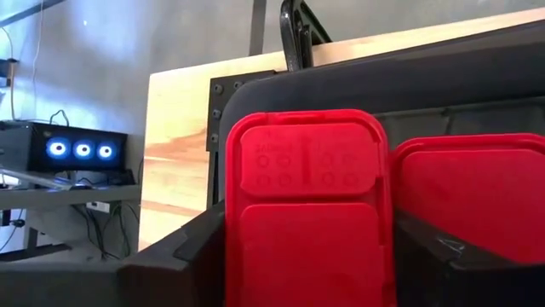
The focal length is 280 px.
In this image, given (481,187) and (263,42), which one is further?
(263,42)

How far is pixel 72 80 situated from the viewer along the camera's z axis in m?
2.158

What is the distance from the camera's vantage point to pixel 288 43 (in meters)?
0.169

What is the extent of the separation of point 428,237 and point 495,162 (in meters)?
0.041

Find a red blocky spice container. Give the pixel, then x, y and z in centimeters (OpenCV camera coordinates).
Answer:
(307, 212), at (0.9, 1.6, 7.8)

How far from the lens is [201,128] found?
0.255 meters

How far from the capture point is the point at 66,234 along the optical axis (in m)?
1.747

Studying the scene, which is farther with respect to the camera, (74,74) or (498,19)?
(74,74)

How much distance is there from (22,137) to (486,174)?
1.812 m

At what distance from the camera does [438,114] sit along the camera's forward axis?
0.513 feet

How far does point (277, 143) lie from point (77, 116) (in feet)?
8.270

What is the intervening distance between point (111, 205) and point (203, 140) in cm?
127.5

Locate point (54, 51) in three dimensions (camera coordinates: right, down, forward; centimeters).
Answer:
(-192.1, -91.2, 237.2)

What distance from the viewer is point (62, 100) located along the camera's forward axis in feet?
7.291

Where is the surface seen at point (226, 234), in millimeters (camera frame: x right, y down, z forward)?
(-14, 23, 81)

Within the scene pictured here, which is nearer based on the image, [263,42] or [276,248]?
[276,248]

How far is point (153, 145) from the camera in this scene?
0.941ft

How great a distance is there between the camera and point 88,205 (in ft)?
4.656
